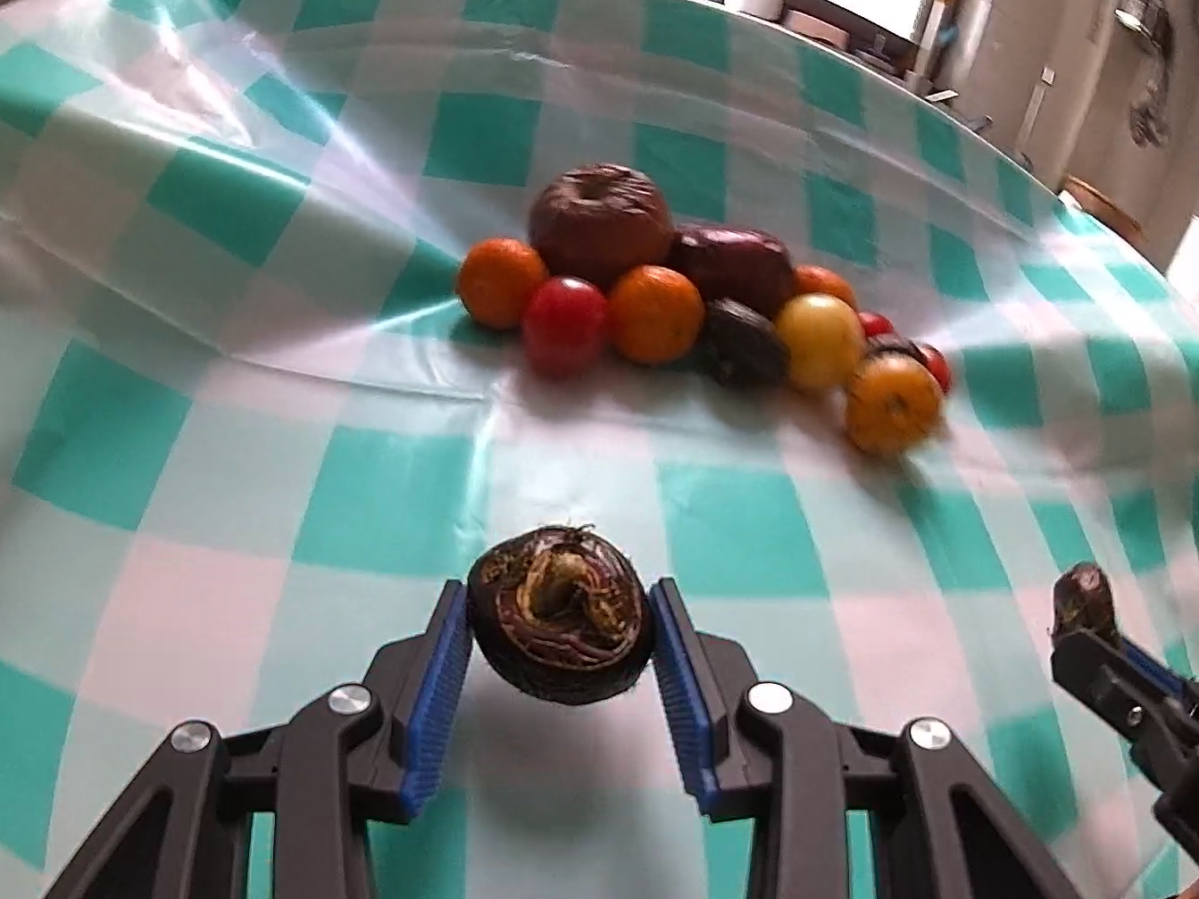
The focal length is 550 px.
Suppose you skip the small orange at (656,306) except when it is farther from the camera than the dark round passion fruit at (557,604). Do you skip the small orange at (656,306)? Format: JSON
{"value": "no"}

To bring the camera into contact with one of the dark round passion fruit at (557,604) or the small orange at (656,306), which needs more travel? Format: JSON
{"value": "the small orange"}

